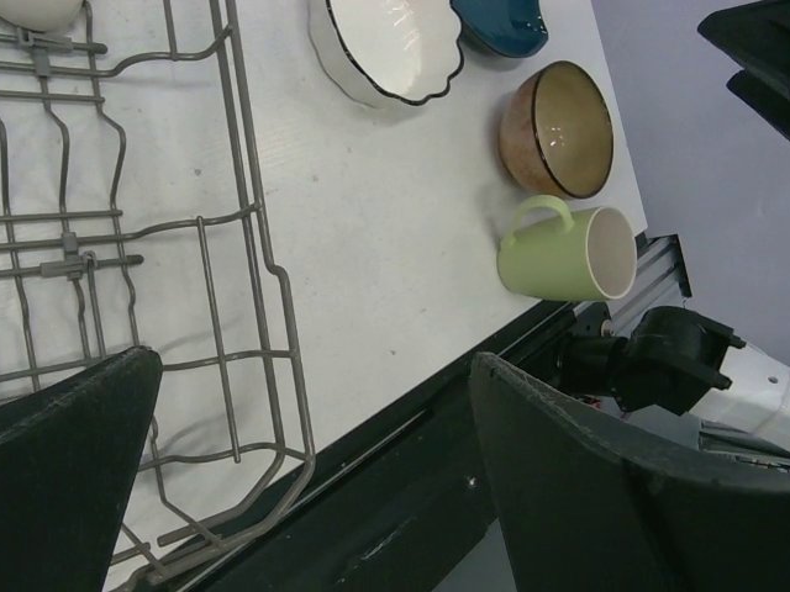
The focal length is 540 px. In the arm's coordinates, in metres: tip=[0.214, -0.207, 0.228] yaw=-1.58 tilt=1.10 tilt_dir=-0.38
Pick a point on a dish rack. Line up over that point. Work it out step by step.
Dish rack: at (62, 259)
Where the gripper would land: (123, 356)
Gap right in the image ≈ -0.038 m
Gap up in the image ≈ 0.057 m
Image right, in the arm's axes = (cos(yaw), sin(yaw)) = (cos(-1.58), sin(-1.58)) = (-0.009, -1.000)
Image up, in the arm's axes = (-sin(yaw), cos(yaw)) = (1.000, -0.009)
Move = gap right · image right + gap up · image up = -0.038 · (-0.009, -1.000) + 0.057 · (1.000, -0.009) = (0.057, 0.037) m
Goal = tip + move = (0.214, -0.207) + (0.057, 0.037) = (0.271, -0.170) m
Distance to move = √(0.057² + 0.037²) = 0.068 m
Lined up to begin with (within 0.02 m)? 0.068 ≥ 0.02, so no
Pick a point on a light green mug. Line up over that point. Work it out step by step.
Light green mug: at (567, 258)
Where the gripper would land: (123, 356)
Gap right in the image ≈ 0.336 m
Gap up in the image ≈ 0.084 m
Image right, in the arm's axes = (cos(yaw), sin(yaw)) = (cos(-1.58), sin(-1.58)) = (-0.009, -1.000)
Image up, in the arm's axes = (-sin(yaw), cos(yaw)) = (1.000, -0.009)
Move = gap right · image right + gap up · image up = 0.336 · (-0.009, -1.000) + 0.084 · (1.000, -0.009) = (0.081, -0.337) m
Goal = tip + move = (0.214, -0.207) + (0.081, -0.337) = (0.295, -0.544) m
Distance to move = √(0.081² + (-0.337)²) = 0.347 m
Lined up to begin with (within 0.02 m)? 0.347 ≥ 0.02, so no
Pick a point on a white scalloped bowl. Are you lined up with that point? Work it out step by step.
White scalloped bowl: at (382, 40)
Where the gripper would land: (123, 356)
Gap right in the image ≈ 0.195 m
Gap up in the image ≈ 0.267 m
Image right, in the arm's axes = (cos(yaw), sin(yaw)) = (cos(-1.58), sin(-1.58)) = (-0.009, -1.000)
Image up, in the arm's axes = (-sin(yaw), cos(yaw)) = (1.000, -0.009)
Move = gap right · image right + gap up · image up = 0.195 · (-0.009, -1.000) + 0.267 · (1.000, -0.009) = (0.265, -0.197) m
Goal = tip + move = (0.214, -0.207) + (0.265, -0.197) = (0.479, -0.404) m
Distance to move = √(0.265² + (-0.197)²) = 0.330 m
Lined up (within 0.02 m)? 0.330 ≥ 0.02, so no
